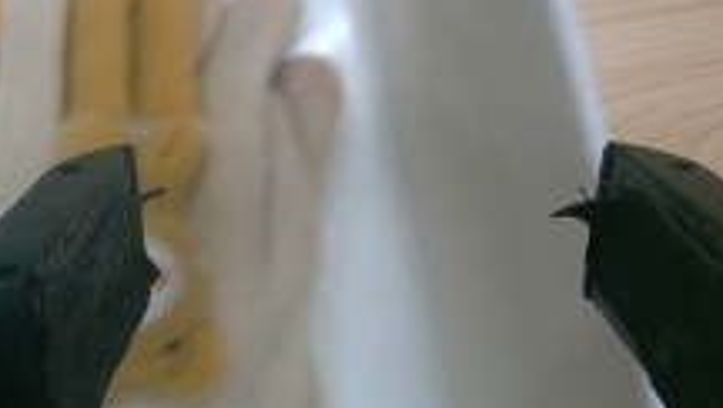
What's the range from the camera to the surface at (x=85, y=342) (cm)? Answer: About 8.2 cm
Camera distance of the surface at (x=677, y=326) (cm)? Answer: About 8.9 cm
Please report the distance between the lens and the surface at (x=219, y=329). [cm] Answer: About 19.1 cm
Is the surface at (x=158, y=5) in excess of 33 cm from the lens? Answer yes or no. Answer: No
Determine whether the surface at (x=453, y=369) or the surface at (x=41, y=125) is closer to the camera. Answer: The surface at (x=41, y=125)
What distance separates the surface at (x=38, y=68) from the camera (cm)? Answer: About 18.4 cm
What is the direct line distance between the surface at (x=38, y=68) and the surface at (x=219, y=329) (cm)? Answer: About 8.3 cm
How far apart, point to point, are the surface at (x=158, y=5) and the surface at (x=85, y=342) (cm)? Answer: About 13.5 cm
